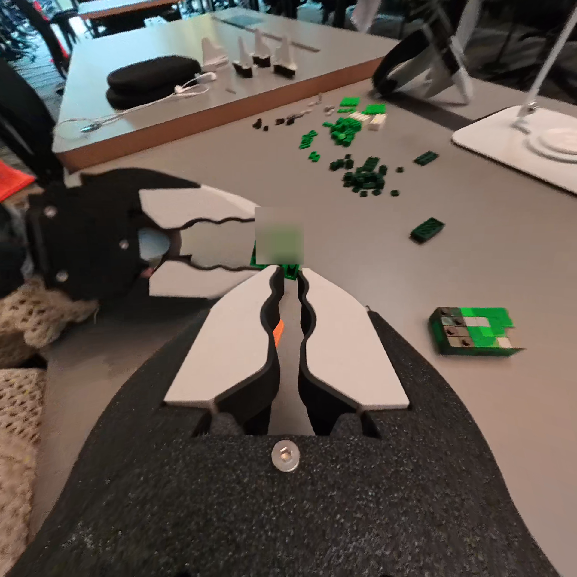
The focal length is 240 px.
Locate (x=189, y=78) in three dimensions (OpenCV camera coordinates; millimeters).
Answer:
(-211, -446, 515)

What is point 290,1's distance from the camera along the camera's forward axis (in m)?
2.887

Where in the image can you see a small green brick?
(291, 271)

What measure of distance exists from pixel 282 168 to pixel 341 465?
1.226 ft

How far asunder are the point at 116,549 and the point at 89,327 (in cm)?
24.8

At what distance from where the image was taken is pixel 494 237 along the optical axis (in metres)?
0.243

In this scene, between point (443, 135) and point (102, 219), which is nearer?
point (102, 219)

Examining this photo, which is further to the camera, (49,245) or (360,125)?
(360,125)

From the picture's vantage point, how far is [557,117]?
351 mm

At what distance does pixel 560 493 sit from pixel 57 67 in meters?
3.440

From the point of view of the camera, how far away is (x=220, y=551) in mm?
38

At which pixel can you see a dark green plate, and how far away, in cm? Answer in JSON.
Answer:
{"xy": [427, 229], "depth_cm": 24.8}

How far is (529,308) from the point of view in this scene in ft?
0.649

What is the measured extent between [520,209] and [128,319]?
0.419 meters

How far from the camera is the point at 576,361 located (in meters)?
0.172

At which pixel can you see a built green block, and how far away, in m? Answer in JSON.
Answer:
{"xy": [471, 332], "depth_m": 0.174}

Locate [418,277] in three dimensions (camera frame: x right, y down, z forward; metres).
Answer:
(0.121, -0.010, 0.225)

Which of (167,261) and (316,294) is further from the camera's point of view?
(167,261)

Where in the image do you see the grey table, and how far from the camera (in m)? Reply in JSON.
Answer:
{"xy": [343, 249], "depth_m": 0.254}

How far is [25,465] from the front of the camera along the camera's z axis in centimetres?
15.9

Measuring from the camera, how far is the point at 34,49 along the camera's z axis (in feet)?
14.085
